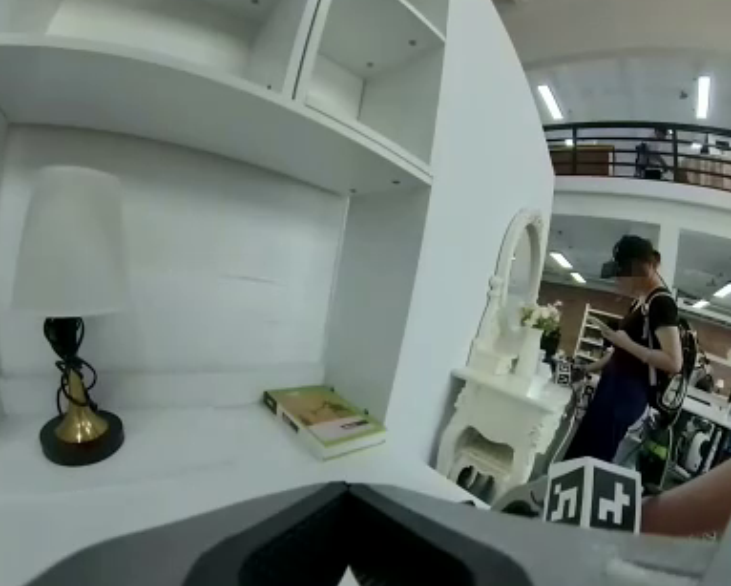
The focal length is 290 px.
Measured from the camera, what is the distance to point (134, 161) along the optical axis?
0.395 m

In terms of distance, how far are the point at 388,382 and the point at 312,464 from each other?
0.712ft

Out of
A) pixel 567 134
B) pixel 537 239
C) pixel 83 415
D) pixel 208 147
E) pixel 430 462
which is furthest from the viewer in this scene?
pixel 567 134

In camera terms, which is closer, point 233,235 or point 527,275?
point 233,235

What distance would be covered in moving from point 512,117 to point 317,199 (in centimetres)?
120.5

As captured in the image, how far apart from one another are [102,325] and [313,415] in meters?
0.433

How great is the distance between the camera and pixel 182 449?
35.0cm

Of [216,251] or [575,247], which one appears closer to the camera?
[216,251]

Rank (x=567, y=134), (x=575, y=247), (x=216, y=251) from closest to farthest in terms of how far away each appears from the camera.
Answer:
(x=216, y=251)
(x=567, y=134)
(x=575, y=247)

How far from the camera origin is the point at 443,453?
1.199m

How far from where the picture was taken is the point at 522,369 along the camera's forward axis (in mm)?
1264

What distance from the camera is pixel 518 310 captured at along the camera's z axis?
4.354 ft

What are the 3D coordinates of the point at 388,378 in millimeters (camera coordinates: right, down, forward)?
(47, 168, 549)

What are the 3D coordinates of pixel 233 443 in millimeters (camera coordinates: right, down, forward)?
(-222, 250, 412)

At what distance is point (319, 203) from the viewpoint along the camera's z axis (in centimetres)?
65.4

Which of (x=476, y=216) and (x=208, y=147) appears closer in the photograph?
(x=208, y=147)

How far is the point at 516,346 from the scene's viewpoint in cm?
132.6

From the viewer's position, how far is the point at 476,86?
1008mm

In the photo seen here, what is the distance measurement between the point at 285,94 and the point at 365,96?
419 millimetres

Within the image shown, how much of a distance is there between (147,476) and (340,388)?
44.6 centimetres

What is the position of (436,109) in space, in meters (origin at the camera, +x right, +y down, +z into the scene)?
(0.133, -0.344, 0.503)

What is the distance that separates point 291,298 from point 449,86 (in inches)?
21.69

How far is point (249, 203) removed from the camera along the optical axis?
21.53 inches
